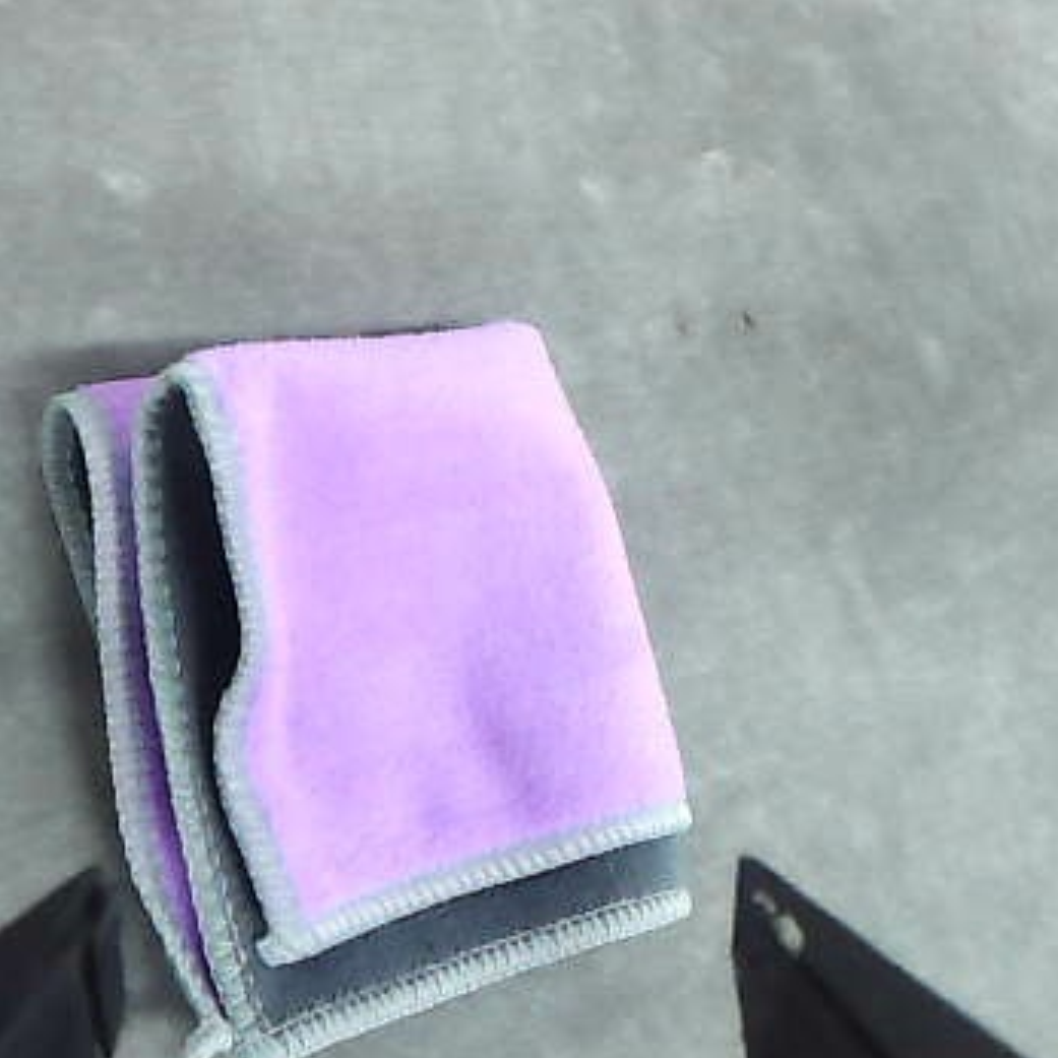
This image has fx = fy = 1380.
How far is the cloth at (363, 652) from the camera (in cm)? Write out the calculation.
Physical size ≈ 12.5 cm
Endpoints: (286, 342), (450, 996)
Size in pixels = √((450 - 286)² + (996 - 342)²) = 674 px
Distance from the camera = focal length × physical size / size in pixels = 1380 × 12.5 / 674 = 25.6 cm
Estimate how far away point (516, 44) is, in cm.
36.5
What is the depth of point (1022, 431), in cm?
42.7
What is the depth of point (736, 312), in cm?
37.7
